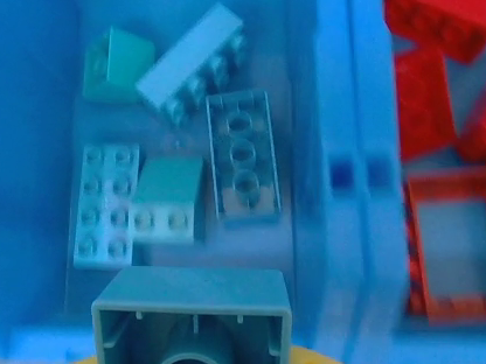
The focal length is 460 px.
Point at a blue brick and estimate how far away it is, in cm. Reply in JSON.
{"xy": [244, 161], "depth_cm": 22.8}
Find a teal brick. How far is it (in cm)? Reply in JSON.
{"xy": [122, 56], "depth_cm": 24.5}
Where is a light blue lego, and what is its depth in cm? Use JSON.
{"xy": [192, 342], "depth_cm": 7.2}
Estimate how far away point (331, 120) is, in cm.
13.7
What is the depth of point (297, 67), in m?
0.203
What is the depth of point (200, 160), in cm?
24.0
